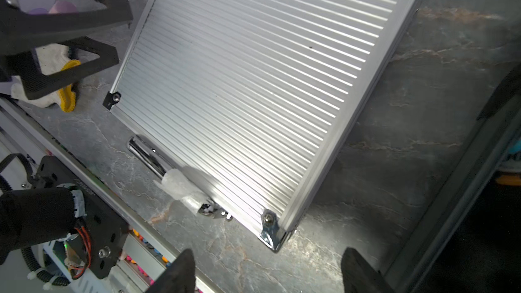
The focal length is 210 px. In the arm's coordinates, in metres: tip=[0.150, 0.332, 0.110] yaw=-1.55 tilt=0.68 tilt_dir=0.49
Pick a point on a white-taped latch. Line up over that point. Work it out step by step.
White-taped latch: pixel (183, 191)
Where the gripper would land: (290, 237)
Offset right in the picture ≈ -0.068 m
Offset up in the picture ≈ 0.025 m
Picture right, in the arm's axes = (cos(yaw), sin(yaw)) = (cos(-1.55), sin(-1.55)) = (0.021, -1.000)
Picture up, in the arm's axes = (-sin(yaw), cos(yaw)) = (1.000, 0.021)
Move = offset right × picture right + offset up × picture up = -0.068 × (0.021, -1.000) + 0.025 × (1.000, 0.021) = (0.024, 0.069) m
Target = tip + move = (0.150, 0.332) + (0.024, 0.069) = (0.174, 0.401) m
Length of the move = √(0.024² + 0.069²) = 0.073 m
Lined up before moving (within 0.02 m)? 0.073 ≥ 0.02, so no
